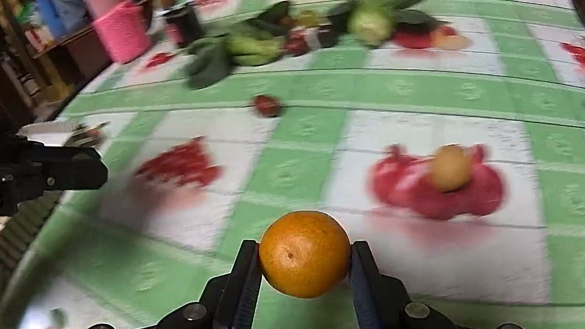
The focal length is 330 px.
The round tan fruit at pixel (x=304, y=252) lies at roughly 104 mm from the camera.
The real-world width of the round tan fruit at pixel (x=304, y=252) is close to 31 mm.
